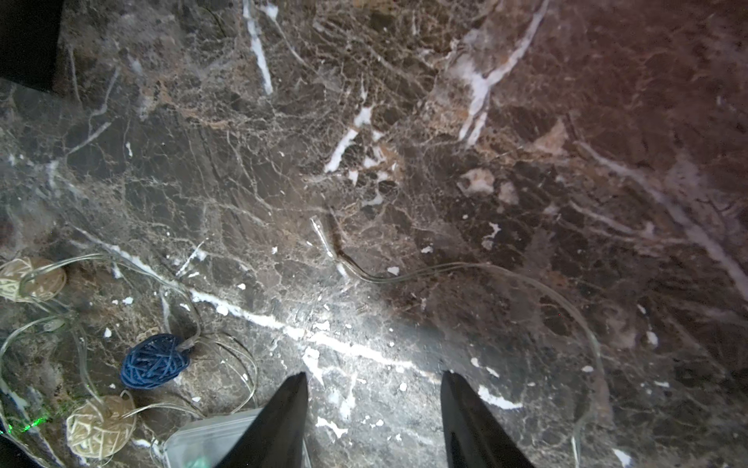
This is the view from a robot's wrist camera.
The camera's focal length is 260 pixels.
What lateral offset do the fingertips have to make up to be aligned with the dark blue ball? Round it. Left 13 cm.
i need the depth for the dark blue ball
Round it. About 15 cm.
